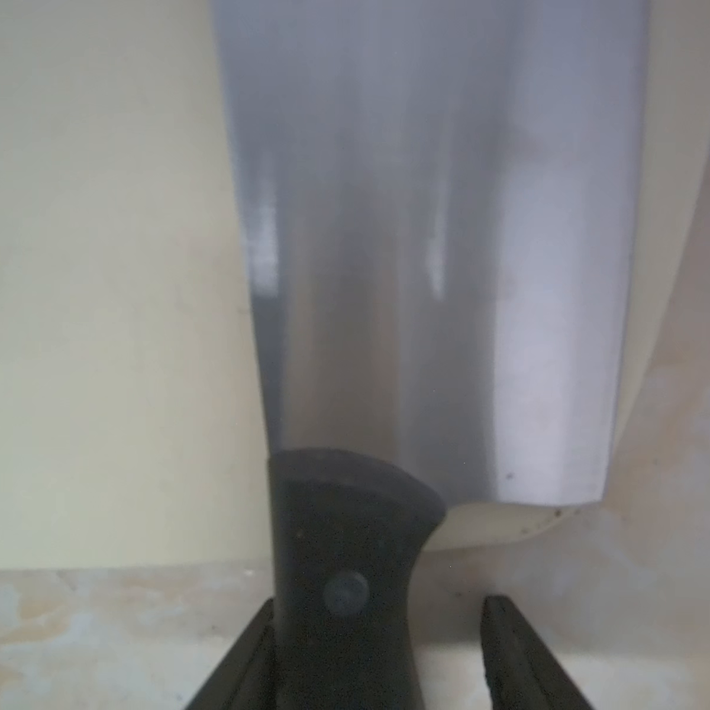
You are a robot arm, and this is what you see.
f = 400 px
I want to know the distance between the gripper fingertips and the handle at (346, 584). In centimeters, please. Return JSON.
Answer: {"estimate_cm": 2.6}
